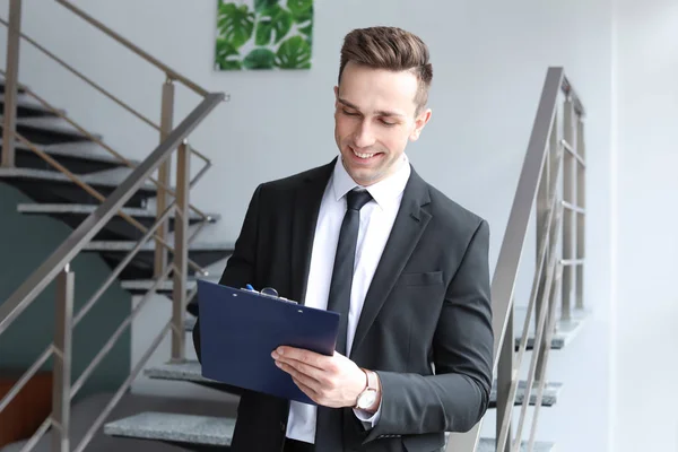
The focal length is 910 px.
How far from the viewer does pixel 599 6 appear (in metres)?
3.91

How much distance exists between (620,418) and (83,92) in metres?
3.05

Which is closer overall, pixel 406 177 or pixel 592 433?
pixel 406 177

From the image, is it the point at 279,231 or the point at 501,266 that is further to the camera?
the point at 501,266

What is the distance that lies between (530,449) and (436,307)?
1.26 metres

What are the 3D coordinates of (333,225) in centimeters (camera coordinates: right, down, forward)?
(-1, 0, 138)

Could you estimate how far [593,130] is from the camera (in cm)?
389

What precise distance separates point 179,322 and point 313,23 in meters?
1.71

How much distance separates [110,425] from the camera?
9.73ft

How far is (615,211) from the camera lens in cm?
388

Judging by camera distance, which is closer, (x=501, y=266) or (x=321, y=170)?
(x=321, y=170)

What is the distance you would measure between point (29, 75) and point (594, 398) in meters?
3.23

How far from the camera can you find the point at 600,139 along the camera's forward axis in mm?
3881

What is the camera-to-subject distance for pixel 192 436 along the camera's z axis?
289 centimetres

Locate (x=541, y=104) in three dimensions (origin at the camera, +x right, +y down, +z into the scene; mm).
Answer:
(598, -358, 2670)

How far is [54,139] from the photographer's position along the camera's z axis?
434 cm

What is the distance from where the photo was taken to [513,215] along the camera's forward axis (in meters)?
2.24

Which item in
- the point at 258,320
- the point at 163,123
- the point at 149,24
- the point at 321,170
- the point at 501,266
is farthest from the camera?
the point at 149,24

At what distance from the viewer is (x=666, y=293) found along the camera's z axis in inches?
150

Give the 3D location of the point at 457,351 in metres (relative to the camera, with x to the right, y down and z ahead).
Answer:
(0.17, 0.18, 1.30)

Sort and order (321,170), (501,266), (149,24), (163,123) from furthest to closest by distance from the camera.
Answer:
(149,24) > (163,123) > (501,266) > (321,170)

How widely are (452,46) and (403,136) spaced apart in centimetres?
293

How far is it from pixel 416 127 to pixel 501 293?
30.8 inches
